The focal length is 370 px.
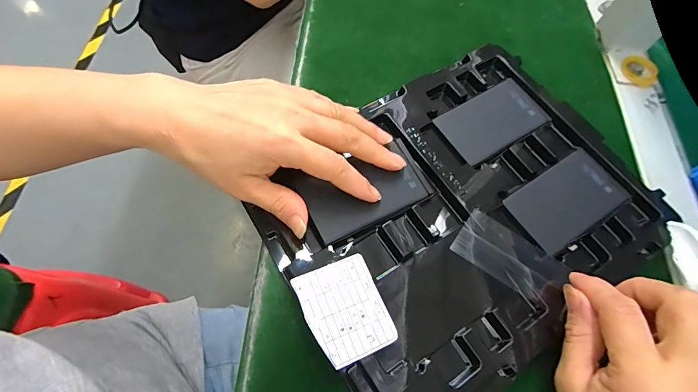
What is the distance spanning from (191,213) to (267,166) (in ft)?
2.97

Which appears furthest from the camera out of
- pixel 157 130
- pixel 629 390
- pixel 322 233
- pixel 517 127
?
pixel 517 127

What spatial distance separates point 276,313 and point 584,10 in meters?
0.44

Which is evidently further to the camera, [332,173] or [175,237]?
[175,237]

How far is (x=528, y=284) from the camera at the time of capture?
251 mm

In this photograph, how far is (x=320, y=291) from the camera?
23.5 centimetres

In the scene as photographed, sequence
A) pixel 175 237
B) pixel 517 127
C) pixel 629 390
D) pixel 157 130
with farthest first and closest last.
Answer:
pixel 175 237
pixel 517 127
pixel 157 130
pixel 629 390

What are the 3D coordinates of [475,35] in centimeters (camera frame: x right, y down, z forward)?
(12.7, -16.1, 36.8)

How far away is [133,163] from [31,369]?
974mm

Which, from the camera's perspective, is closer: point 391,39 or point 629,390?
point 629,390

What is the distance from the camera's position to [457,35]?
1.209ft

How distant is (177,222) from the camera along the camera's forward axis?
40.49 inches

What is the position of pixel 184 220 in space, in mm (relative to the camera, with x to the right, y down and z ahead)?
(-463, 70, 1034)

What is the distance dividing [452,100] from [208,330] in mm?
370

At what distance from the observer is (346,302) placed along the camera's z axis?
234mm

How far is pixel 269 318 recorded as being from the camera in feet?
0.78

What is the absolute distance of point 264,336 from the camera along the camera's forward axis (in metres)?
0.23

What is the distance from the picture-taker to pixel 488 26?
37.6 centimetres

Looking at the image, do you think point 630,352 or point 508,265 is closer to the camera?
point 630,352

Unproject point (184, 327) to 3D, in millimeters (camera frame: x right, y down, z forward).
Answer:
(-184, 147, 409)

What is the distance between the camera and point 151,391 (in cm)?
31.1

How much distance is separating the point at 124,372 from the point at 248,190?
8.52 inches

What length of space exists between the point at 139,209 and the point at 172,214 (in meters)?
0.09
